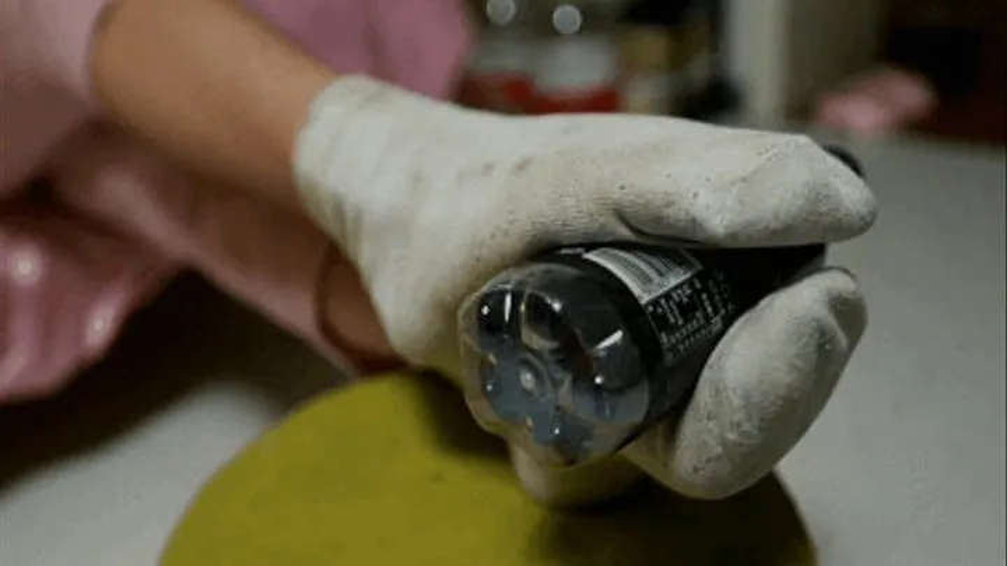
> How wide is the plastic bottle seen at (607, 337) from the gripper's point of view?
My estimate is 0.053 metres.
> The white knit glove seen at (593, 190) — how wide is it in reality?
roughly 0.106 metres
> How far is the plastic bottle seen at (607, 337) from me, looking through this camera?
Roughly 0.588 metres.
